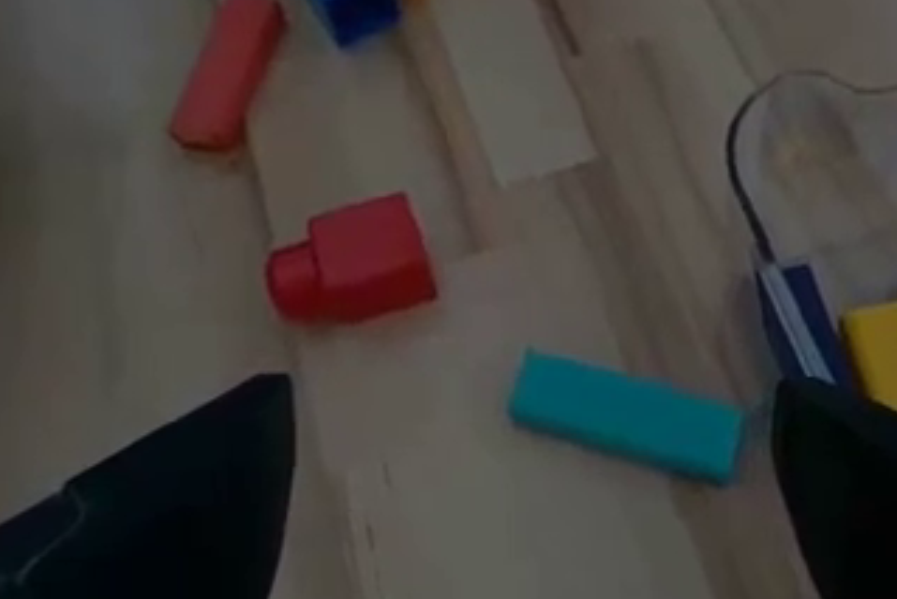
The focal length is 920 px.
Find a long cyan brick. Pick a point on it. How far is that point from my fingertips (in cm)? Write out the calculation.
Where the fingertips would meet: at (544, 412), depth ≈ 10.9 cm
Long cyan brick: at (631, 417), depth ≈ 30.4 cm
Forward = object depth − fingertip depth = 30.4 − 10.9 = 19.5 cm
Right of the fingertips ≈ 4.8 cm
Down from the fingertips ≈ 3.5 cm
Distance = √(forward² + right² + down²) = √(19.5² + 4.8² + 3.5²) = 20.4 cm
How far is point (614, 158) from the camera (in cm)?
36.7
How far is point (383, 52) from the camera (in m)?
0.405
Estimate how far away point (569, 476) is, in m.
0.312
